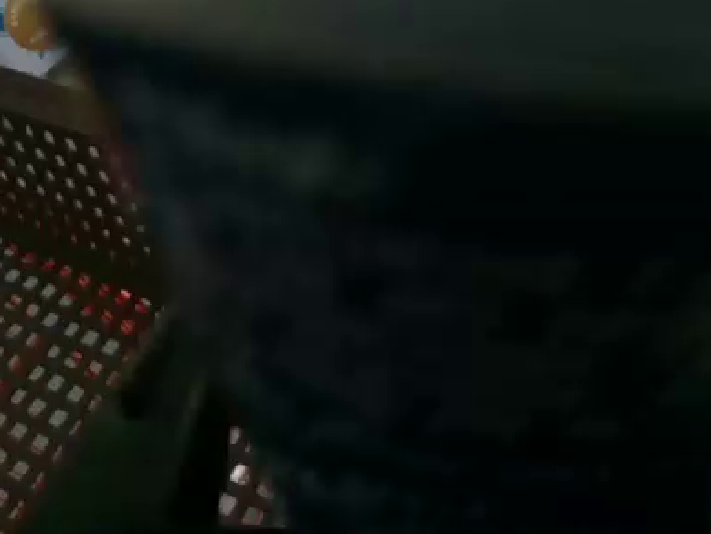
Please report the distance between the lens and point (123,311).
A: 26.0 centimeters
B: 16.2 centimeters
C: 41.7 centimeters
A
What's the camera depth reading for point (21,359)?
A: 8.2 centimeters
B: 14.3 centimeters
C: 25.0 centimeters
C
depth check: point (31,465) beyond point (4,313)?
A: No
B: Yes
A
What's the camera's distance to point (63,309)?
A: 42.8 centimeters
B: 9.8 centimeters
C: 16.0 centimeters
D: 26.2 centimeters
D
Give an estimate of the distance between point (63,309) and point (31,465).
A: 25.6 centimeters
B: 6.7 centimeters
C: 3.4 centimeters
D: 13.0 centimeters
B
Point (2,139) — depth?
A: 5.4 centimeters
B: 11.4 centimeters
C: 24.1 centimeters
C
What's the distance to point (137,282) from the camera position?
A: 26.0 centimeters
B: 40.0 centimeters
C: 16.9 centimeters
A
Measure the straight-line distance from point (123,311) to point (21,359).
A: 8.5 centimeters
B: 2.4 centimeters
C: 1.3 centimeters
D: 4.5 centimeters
D
